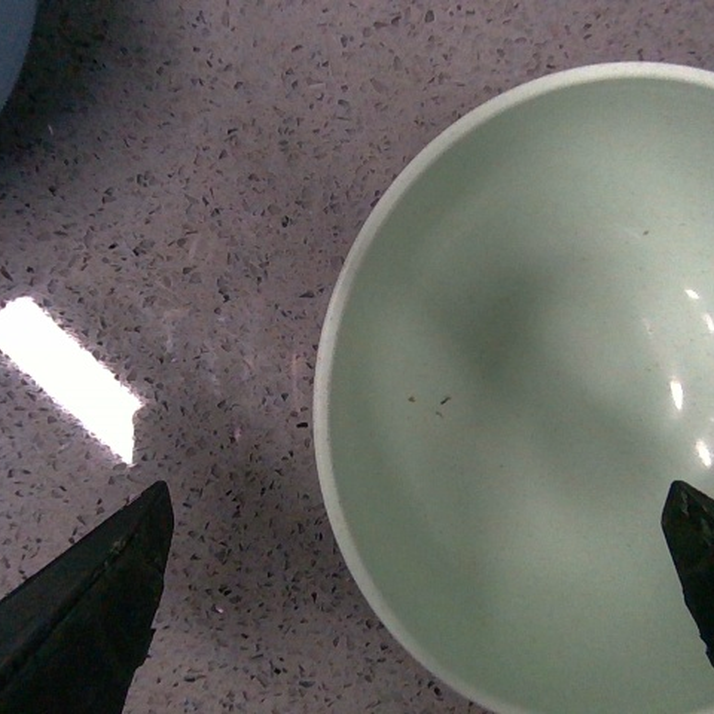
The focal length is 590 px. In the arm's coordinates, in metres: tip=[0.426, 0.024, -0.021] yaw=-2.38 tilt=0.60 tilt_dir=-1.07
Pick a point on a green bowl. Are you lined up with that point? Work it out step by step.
Green bowl: at (580, 319)
Spot straight below the gripper: (342, 457)
Error right in the image ~ 0.064 m
Error up in the image ~ 0.040 m
Image right, in the arm's axes = (cos(yaw), sin(yaw)) = (cos(-2.38), sin(-2.38)) = (-0.724, -0.690)
Image up, in the arm's axes = (-sin(yaw), cos(yaw)) = (0.690, -0.724)
Move = error right * image right + error up * image up = 0.064 * (-0.724, -0.690) + 0.040 * (0.690, -0.724) = (-0.019, -0.073) m
New position = tip + move = (0.426, 0.024) + (-0.019, -0.073) = (0.407, -0.049) m
Distance to move = sqrt((-0.019)**2 + (-0.073)**2) = 0.075 m
Lined up (within 0.02 m)? 0.075 >= 0.02, so no
